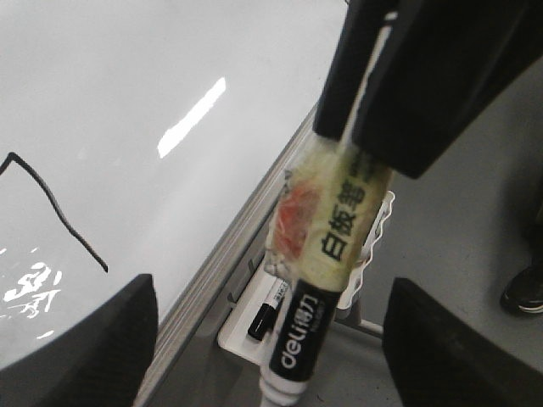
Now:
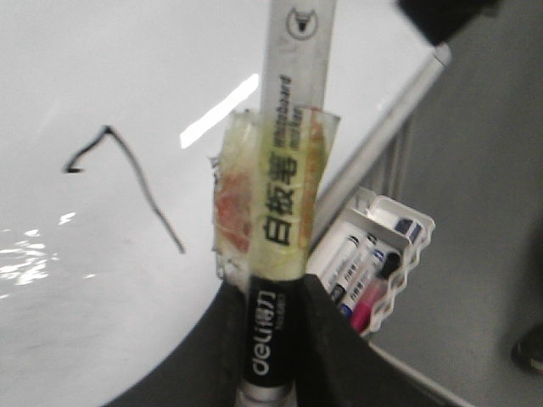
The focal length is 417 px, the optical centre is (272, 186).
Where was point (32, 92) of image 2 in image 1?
out of view
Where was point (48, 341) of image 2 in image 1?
out of view
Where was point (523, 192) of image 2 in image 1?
[486, 147]
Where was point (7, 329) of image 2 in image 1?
out of view
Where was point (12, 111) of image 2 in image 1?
out of view
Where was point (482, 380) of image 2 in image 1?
hidden
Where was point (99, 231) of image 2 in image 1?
[12, 264]
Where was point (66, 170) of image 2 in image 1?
out of view
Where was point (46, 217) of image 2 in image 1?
out of view
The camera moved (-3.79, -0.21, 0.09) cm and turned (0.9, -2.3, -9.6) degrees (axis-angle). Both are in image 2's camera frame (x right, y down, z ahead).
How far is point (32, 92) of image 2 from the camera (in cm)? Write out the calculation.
Match in image 1: out of view, so can't triangulate
Estimated depth ≈ 20.2 cm
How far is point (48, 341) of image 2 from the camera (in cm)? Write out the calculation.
Match in image 1: out of view, so can't triangulate
Estimated depth ≈ 19.2 cm
